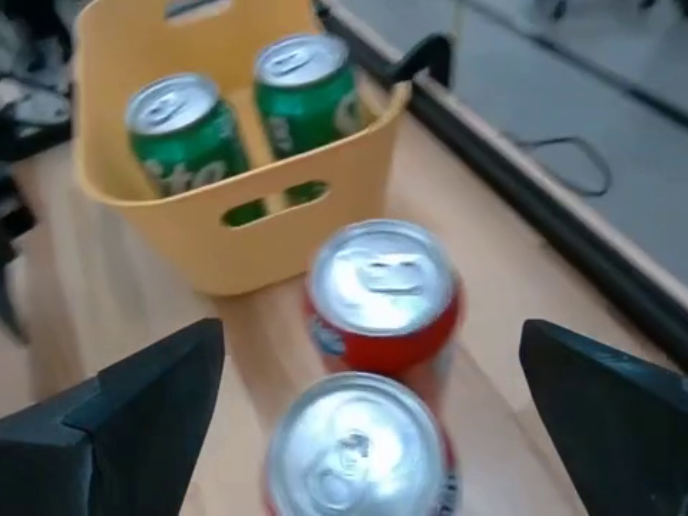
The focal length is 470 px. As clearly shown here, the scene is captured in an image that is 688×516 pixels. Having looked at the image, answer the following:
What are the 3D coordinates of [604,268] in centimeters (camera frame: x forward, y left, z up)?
(28.5, -15.7, -0.7)

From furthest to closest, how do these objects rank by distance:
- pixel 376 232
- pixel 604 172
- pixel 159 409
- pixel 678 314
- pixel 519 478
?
1. pixel 604 172
2. pixel 678 314
3. pixel 519 478
4. pixel 376 232
5. pixel 159 409

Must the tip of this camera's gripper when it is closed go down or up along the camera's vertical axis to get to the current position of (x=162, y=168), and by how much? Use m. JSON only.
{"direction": "up", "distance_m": 0.065}

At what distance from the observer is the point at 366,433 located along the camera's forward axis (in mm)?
132

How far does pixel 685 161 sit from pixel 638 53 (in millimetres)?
559

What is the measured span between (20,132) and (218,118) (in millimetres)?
317

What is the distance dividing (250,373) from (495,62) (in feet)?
5.99

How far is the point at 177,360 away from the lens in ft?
0.26

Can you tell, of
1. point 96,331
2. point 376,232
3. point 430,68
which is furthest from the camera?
point 430,68

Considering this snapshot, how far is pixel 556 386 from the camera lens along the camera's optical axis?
0.304 ft

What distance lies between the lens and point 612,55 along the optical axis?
175.0 centimetres

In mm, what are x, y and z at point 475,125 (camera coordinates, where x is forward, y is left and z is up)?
(363, -101, 102)

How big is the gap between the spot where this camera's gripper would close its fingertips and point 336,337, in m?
0.05

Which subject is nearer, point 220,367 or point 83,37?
point 220,367

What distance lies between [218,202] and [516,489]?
207mm

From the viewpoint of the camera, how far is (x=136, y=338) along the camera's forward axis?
11.78 inches

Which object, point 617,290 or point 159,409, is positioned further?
point 617,290

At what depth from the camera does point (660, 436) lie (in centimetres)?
6.8

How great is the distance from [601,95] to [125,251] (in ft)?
5.77

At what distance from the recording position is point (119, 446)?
0.06 metres

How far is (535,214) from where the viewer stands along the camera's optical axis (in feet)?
1.03

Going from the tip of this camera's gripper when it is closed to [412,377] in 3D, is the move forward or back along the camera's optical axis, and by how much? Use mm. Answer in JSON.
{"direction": "forward", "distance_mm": 55}

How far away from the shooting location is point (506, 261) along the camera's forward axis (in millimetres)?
307

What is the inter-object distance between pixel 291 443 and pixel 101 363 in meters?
0.21

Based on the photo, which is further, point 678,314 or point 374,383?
point 678,314

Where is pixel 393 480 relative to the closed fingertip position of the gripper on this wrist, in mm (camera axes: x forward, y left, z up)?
(14, -6, -40)

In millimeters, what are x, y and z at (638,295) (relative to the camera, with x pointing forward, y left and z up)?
(273, -170, -22)
